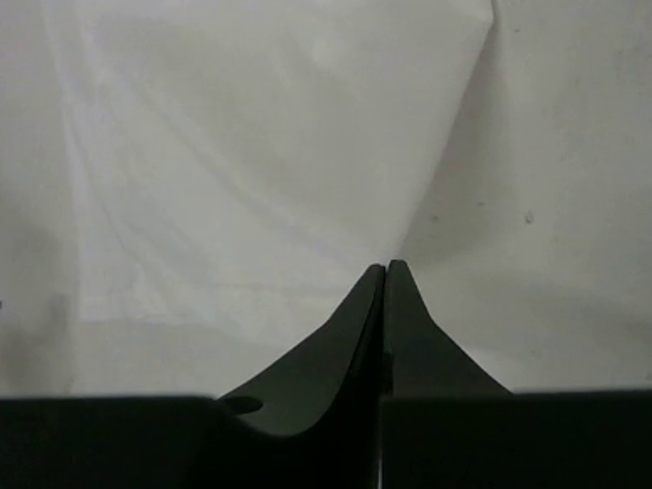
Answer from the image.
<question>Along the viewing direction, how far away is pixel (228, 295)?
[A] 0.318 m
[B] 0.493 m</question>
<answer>A</answer>
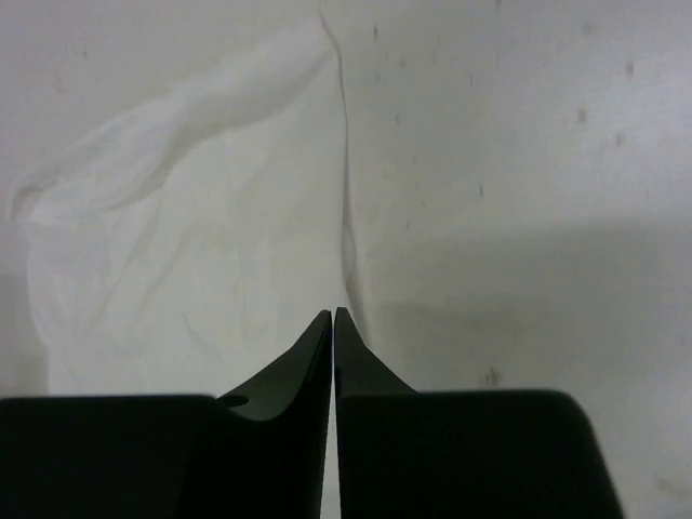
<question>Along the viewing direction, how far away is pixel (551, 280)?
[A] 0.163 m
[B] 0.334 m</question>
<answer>A</answer>
